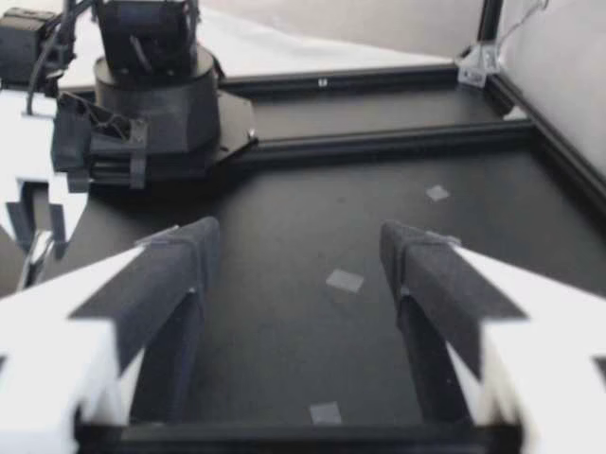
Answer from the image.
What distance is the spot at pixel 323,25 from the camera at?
34 inches
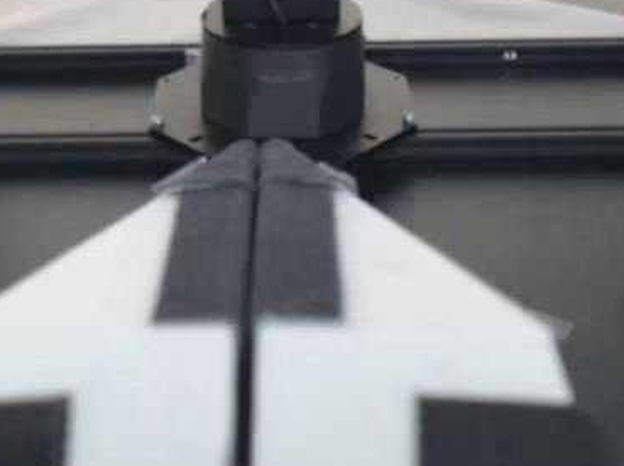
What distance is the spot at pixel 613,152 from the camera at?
32 inches
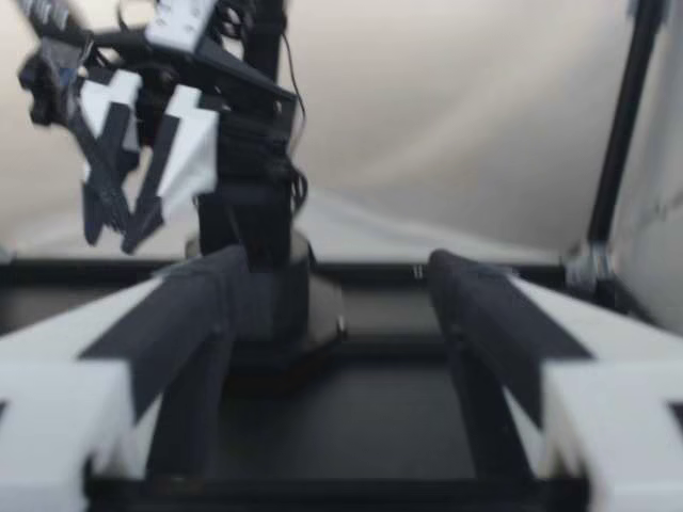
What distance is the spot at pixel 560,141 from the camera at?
34 inches
